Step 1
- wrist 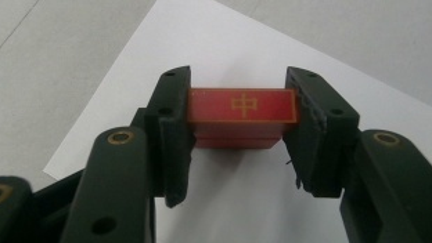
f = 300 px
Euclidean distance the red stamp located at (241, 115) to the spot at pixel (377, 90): 8.4cm.
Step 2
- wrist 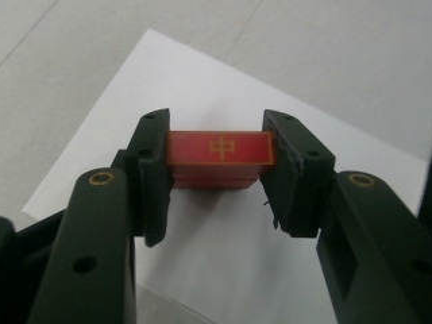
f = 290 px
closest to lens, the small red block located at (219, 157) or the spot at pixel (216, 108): The small red block located at (219, 157).
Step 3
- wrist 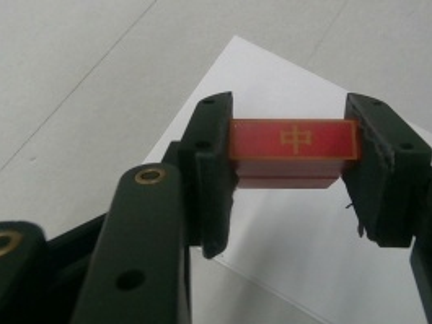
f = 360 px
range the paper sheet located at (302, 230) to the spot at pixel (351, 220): 2.3cm.
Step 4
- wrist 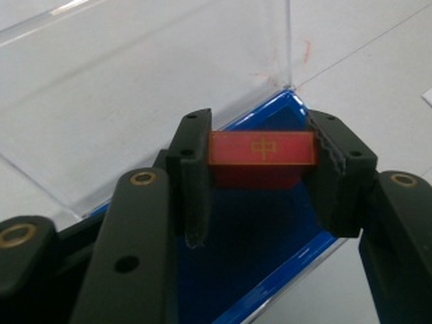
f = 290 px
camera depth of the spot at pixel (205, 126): 9.9cm.
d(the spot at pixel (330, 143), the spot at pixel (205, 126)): 4.0cm.
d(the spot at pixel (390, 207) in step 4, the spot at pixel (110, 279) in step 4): 6.2cm.
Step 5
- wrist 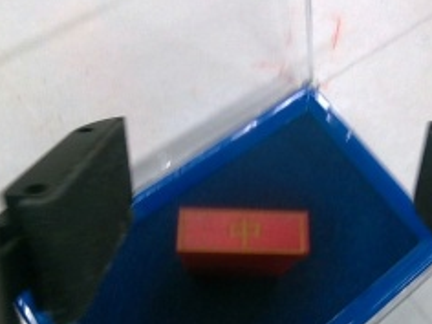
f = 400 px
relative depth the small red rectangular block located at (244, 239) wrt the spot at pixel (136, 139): -7.0cm.
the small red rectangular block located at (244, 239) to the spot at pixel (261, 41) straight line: 11.9cm.
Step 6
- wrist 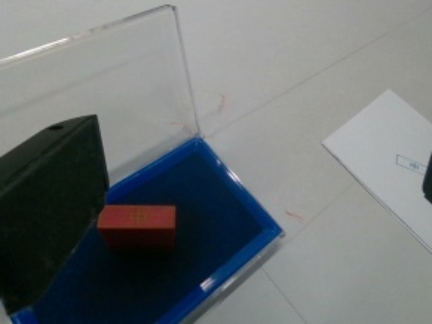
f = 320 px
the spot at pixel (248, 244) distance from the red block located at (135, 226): 7.1cm.
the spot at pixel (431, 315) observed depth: 19.1cm.
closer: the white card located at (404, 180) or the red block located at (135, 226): The red block.
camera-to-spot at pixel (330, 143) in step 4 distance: 8.6cm.
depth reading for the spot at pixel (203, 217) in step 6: 19.1cm.
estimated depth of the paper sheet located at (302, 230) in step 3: 15.6cm.
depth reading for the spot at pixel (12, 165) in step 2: 12.2cm.
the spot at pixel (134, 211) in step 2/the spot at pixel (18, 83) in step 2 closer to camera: The spot at pixel (134, 211) in step 2.
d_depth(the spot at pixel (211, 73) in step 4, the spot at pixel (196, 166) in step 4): 11.5cm.
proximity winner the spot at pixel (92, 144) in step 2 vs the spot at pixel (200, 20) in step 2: The spot at pixel (92, 144) in step 2.
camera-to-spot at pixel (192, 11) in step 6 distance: 30.3cm.
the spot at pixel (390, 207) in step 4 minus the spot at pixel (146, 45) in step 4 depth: -13.6cm.
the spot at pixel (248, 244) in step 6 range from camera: 18.5cm.
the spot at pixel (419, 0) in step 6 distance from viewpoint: 37.0cm.
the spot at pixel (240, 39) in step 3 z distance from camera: 19.2cm.
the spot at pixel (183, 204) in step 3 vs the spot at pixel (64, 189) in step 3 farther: The spot at pixel (64, 189) in step 3.
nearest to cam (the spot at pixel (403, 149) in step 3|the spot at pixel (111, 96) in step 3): The spot at pixel (403, 149) in step 3.
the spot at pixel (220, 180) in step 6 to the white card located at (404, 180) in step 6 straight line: 14.7cm.
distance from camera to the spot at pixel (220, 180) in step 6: 20.3cm.
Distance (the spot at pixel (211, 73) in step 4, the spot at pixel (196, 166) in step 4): 13.0cm.
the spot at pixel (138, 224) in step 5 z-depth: 14.1cm.
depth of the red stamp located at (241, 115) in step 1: 8.4cm.
